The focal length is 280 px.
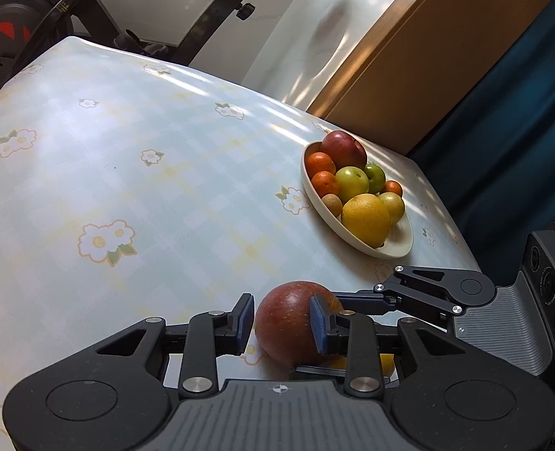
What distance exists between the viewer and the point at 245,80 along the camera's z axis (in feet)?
3.446

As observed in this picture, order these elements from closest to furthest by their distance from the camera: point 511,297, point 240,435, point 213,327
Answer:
point 240,435
point 213,327
point 511,297

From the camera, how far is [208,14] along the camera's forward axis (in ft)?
1.905

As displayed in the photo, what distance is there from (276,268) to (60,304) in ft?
0.589

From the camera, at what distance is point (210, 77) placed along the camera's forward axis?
418 millimetres

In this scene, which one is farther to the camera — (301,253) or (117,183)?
(301,253)

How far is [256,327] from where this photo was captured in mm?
169

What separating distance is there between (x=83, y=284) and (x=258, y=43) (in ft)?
3.561

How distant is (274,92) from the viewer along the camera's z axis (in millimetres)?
823

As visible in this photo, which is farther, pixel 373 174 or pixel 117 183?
pixel 373 174

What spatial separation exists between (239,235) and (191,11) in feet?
3.175

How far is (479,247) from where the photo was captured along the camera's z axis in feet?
2.106

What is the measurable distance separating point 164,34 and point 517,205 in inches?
49.31

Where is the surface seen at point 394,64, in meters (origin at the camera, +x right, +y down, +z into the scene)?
(0.243, -0.341, 0.493)

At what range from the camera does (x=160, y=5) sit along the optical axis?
0.706 metres

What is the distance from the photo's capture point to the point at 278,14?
2.787 feet

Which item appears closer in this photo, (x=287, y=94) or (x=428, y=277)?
(x=428, y=277)

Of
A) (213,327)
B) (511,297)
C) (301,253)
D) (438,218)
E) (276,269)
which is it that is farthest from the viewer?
(438,218)

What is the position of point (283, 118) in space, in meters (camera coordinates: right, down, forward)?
(0.009, -0.178, 0.447)

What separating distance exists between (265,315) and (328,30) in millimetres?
744

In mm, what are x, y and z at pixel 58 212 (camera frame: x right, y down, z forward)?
(-166, -12, 168)

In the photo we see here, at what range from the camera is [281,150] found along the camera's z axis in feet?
1.244

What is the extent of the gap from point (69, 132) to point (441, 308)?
1.156ft
